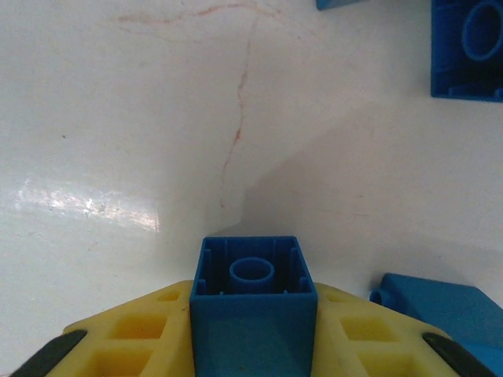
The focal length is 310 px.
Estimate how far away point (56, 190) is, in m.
0.096
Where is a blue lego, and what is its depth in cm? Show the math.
Location: (254, 296)
Edges: (190, 306), (316, 306)
Size in pixels = 316 - 190 = 126 px
True size ≈ 3.0 cm
Depth = focal length × true size / size in pixels = 310 × 3.0 / 126 = 7.4 cm
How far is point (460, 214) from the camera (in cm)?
10.6
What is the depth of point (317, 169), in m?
0.098
